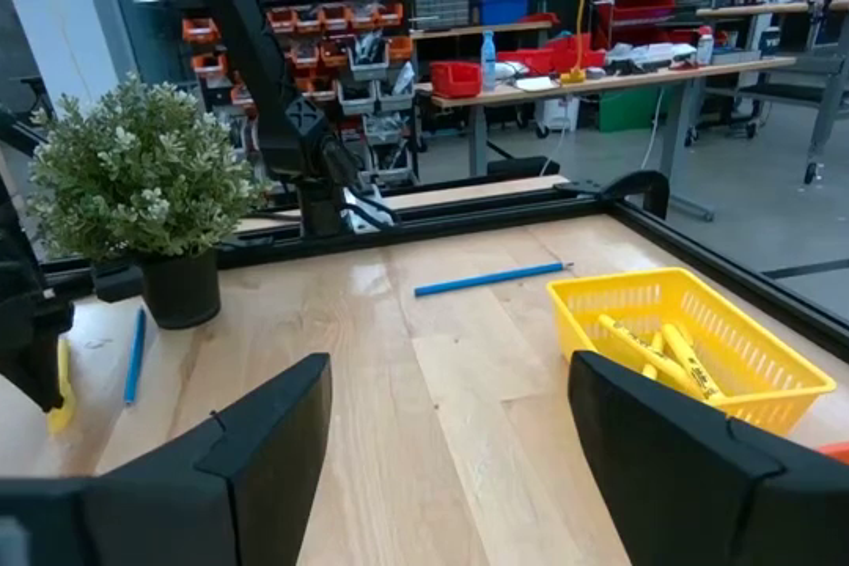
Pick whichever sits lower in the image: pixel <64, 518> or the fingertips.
pixel <64, 518>
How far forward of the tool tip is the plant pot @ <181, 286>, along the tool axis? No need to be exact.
0.34 m
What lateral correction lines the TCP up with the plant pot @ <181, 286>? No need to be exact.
0.21 m to the left
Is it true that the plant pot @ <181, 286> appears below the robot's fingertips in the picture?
no
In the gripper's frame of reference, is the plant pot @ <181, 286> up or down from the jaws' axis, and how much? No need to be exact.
0.11 m down
